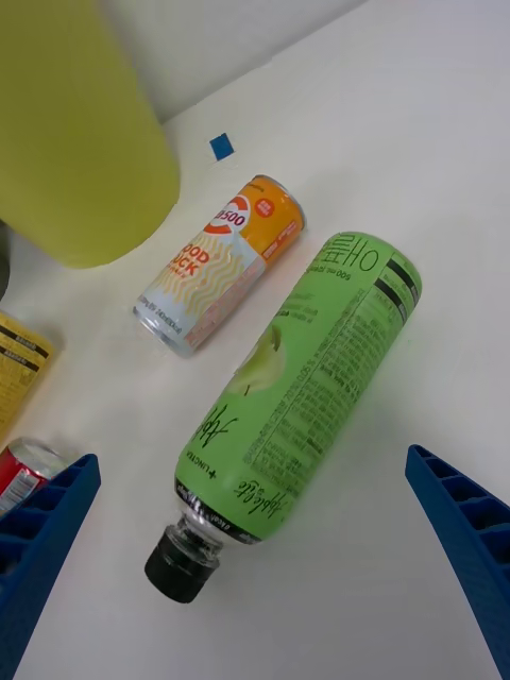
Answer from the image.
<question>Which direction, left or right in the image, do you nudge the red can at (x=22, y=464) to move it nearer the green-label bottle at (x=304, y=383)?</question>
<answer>Right</answer>
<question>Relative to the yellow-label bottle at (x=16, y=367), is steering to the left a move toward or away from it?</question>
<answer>Toward</answer>
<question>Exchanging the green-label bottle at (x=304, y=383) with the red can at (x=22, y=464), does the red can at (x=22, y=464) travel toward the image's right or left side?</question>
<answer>Right</answer>
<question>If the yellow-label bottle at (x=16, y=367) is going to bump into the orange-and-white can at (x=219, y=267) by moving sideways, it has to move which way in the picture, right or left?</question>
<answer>Right</answer>
